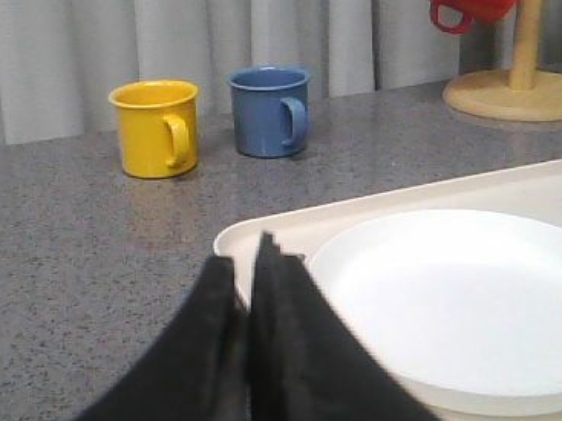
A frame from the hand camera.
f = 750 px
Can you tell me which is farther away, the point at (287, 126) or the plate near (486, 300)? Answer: I'd go with the point at (287, 126).
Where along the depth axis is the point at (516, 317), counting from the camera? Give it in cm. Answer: Around 43.2cm.
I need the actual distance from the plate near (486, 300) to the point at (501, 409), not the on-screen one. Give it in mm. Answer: Around 104mm.
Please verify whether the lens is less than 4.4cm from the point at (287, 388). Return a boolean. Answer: false
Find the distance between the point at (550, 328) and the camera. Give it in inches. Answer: Close to 16.6in.
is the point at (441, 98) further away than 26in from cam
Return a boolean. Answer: true
